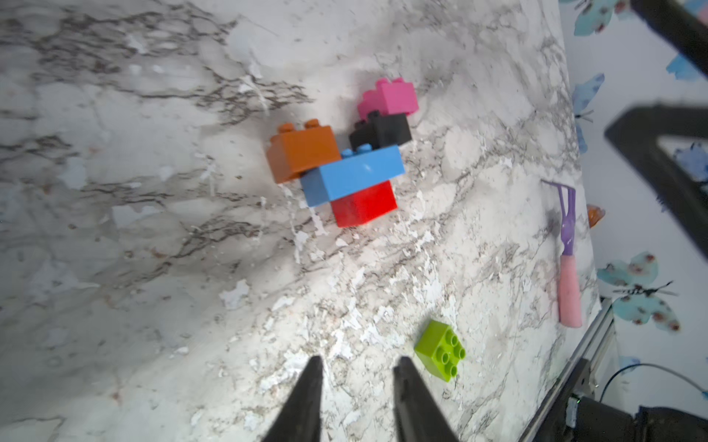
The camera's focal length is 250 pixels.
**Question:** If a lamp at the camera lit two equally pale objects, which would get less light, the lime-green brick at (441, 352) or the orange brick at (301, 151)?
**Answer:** the lime-green brick

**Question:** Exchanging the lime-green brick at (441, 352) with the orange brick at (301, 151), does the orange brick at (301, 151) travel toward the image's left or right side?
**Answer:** right

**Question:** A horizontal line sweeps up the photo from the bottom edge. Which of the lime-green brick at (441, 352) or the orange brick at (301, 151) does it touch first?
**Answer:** the lime-green brick

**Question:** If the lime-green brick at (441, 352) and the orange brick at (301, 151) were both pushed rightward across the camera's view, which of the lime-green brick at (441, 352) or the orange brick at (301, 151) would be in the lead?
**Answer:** the lime-green brick

